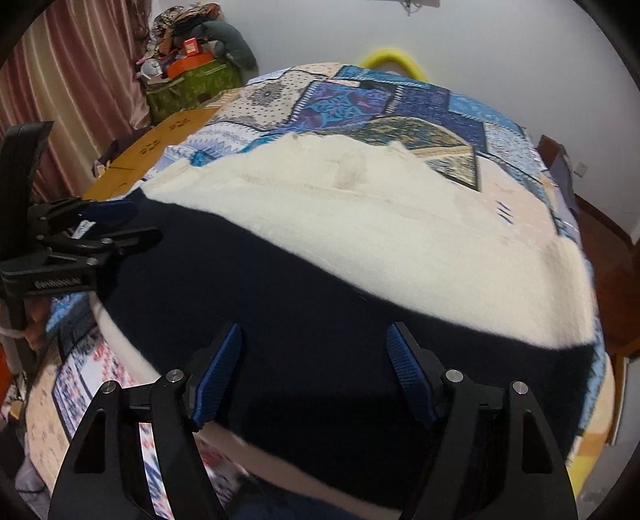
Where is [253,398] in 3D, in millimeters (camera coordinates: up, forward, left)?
(-53, 87, 24)

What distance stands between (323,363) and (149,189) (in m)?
0.26

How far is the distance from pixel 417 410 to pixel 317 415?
1.48 inches

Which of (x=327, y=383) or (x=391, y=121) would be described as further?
(x=391, y=121)

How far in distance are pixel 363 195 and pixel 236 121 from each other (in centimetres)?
46.3

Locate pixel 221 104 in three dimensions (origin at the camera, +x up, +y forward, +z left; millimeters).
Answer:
(609, 745, 345)

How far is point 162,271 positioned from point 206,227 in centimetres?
4.4

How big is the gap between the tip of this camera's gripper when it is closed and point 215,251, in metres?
0.07

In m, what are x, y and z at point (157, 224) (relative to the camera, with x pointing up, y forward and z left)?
(0.033, 0.170, 0.126)

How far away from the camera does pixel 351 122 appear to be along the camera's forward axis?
378 mm

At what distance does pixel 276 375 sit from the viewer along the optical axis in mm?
94

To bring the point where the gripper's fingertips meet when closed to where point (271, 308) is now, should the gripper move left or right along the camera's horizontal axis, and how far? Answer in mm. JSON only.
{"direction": "left", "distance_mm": 21}

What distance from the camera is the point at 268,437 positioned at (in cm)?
7.6

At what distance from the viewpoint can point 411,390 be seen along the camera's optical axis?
0.07 meters

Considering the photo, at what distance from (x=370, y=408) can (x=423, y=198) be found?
0.14 meters

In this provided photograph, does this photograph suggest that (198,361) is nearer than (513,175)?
Yes

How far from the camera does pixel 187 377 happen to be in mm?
69

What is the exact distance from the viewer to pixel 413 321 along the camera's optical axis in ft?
0.35

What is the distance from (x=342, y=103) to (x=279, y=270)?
465 mm

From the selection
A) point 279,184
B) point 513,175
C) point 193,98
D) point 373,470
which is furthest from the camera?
point 193,98

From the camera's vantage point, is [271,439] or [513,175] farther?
[513,175]

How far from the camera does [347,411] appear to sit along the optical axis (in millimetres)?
82

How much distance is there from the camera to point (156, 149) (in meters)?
0.54

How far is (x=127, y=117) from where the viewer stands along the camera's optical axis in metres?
1.09

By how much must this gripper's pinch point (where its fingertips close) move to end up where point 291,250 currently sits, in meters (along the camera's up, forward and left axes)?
(0.045, 0.009, 0.013)

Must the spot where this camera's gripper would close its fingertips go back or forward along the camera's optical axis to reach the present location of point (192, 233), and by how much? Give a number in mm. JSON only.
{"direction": "forward", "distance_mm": 26}

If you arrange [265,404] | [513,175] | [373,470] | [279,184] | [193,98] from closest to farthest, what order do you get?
[373,470] < [265,404] < [279,184] < [513,175] < [193,98]
